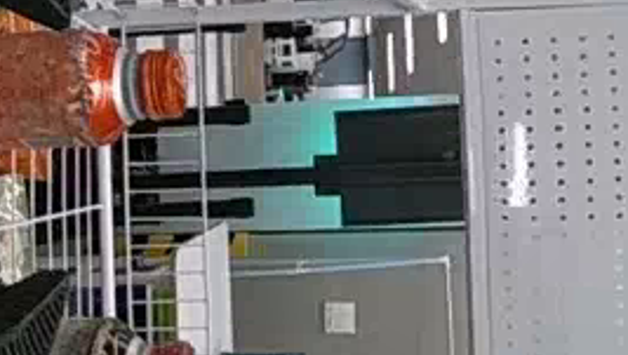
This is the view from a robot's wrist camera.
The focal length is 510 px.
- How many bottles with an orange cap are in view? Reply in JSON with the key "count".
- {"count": 1}
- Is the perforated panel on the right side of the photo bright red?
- No, the perforated panel is a pale grey.
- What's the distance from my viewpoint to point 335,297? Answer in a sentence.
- The depth of point 335,297 is 6.9 ft.
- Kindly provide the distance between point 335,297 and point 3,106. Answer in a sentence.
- The distance separating point 335,297 and point 3,106 is roughly 6.4 ft.
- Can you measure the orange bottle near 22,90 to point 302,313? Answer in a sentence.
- The vector from the orange bottle near 22,90 to point 302,313 has a length of 6.5 ft.
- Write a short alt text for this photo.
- Sideways view of a bottle on a white wire rack
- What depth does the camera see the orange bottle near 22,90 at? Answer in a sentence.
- The estimated depth of the orange bottle near 22,90 from the camera is 0.8 ft.
